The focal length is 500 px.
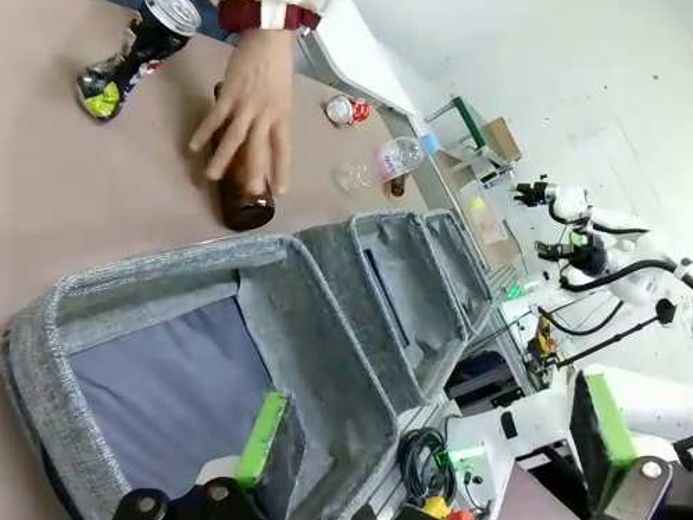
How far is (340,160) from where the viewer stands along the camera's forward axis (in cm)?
87.5

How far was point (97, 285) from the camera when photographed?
0.861 ft

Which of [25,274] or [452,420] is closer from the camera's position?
[25,274]

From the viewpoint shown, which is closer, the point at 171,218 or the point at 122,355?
the point at 122,355

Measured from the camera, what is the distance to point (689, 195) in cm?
294.4

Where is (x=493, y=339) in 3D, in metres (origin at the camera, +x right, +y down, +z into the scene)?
(0.617, 0.335, 2.035)

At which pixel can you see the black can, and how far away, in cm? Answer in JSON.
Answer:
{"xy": [136, 50], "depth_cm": 37.2}

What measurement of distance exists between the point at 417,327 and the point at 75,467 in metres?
0.614

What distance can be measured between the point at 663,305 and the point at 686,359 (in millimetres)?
1520

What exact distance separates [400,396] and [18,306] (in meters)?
0.373

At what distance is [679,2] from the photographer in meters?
2.742

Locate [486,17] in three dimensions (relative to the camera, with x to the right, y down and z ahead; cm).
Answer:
(93.0, -161.4, 299.8)

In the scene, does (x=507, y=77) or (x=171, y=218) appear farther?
(x=507, y=77)

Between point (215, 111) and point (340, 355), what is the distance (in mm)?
283

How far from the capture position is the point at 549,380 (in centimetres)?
209.4

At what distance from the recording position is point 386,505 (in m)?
0.764

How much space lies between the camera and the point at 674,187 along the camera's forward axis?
2.992 metres

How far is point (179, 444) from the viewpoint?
343 mm
